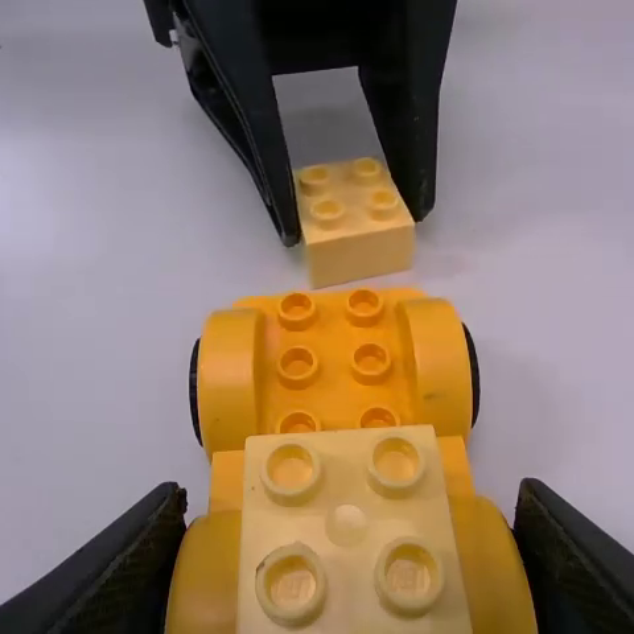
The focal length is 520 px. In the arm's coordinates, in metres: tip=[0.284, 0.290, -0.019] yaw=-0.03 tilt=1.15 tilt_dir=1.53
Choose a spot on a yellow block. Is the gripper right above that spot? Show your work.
Yellow block: at (346, 359)
Spot straight below the gripper: (354, 512)
Error right in the picture ~ -0.001 m
Error up in the picture ~ 0.035 m
Picture right, in the arm's axes = (cos(yaw), sin(yaw)) = (cos(-0.03), sin(-0.03)) = (1.000, -0.030)
Picture up, in the arm's axes = (-sin(yaw), cos(yaw)) = (0.030, 1.000)
Move = error right * picture right + error up * picture up = -0.001 * (1.000, -0.030) + 0.035 * (0.030, 1.000) = (0.000, 0.035) m
Target = tip + move = (0.284, 0.290) + (0.000, 0.035) = (0.284, 0.325) m
Distance to move = sqrt(0.000**2 + 0.035**2) = 0.035 m
Lined up (within 0.02 m)? 0.035 >= 0.02, so no
